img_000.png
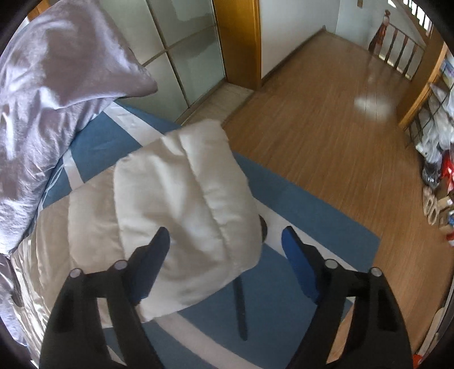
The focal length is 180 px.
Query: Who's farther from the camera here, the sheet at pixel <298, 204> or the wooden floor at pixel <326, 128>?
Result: the wooden floor
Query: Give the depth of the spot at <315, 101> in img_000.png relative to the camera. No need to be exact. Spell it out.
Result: one thousand one hundred eleven millimetres
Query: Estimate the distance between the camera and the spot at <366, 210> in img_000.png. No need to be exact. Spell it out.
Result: seven hundred fifty-eight millimetres
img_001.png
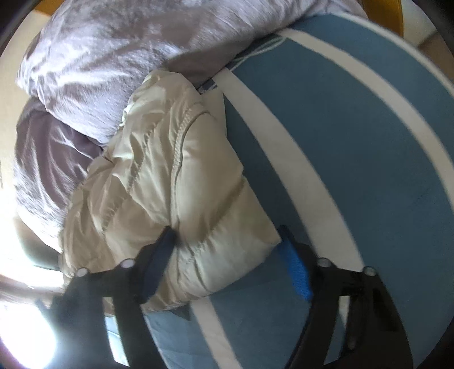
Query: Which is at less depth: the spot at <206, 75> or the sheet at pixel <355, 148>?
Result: the sheet at pixel <355, 148>
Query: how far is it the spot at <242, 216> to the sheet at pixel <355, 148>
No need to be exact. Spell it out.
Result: one hundred four millimetres
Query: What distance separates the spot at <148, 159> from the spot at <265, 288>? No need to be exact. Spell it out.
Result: one hundred forty-eight millimetres
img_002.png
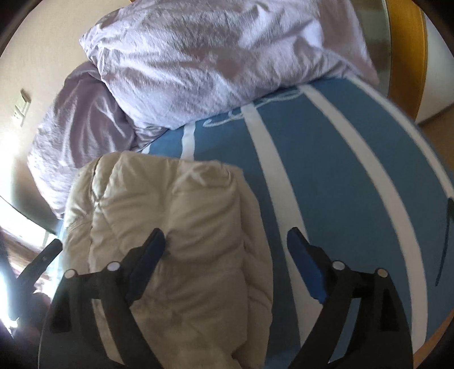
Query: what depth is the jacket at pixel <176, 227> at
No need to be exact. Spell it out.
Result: one hundred seventeen millimetres
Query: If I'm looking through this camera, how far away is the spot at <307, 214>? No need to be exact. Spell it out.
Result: one hundred seventy-seven millimetres
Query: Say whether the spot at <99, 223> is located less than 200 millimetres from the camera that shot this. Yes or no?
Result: yes
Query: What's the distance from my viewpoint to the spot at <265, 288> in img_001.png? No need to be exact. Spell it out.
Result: one hundred seventeen millimetres
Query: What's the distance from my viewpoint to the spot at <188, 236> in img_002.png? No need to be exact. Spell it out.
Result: one hundred fourteen millimetres
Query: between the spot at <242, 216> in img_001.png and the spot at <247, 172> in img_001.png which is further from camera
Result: the spot at <247, 172> in img_001.png
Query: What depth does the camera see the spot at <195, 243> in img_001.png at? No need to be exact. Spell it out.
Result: one hundred seven millimetres
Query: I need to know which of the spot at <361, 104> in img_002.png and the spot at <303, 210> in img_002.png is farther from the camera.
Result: the spot at <361, 104> in img_002.png
